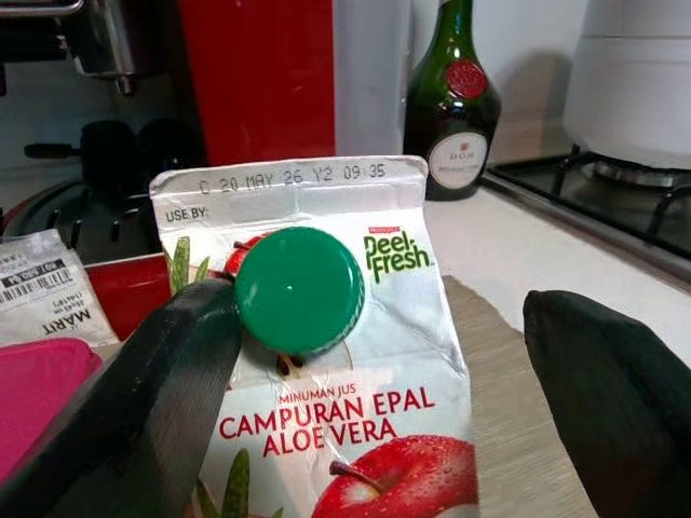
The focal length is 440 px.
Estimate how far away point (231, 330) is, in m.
0.093
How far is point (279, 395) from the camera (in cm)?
9.6
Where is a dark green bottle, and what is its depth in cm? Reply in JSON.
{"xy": [455, 105], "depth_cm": 38.4}
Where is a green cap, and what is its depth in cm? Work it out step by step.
Position in the image: (298, 283)
Edges: (237, 302), (361, 279)
Size in the image = √((361 - 237)² + (302 - 279)²) = 126 px
Actual size ≈ 2.6 cm
Depth = focal length × actual size / size in the image = 440 × 2.6 / 126 = 9.1 cm
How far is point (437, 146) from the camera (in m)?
0.397
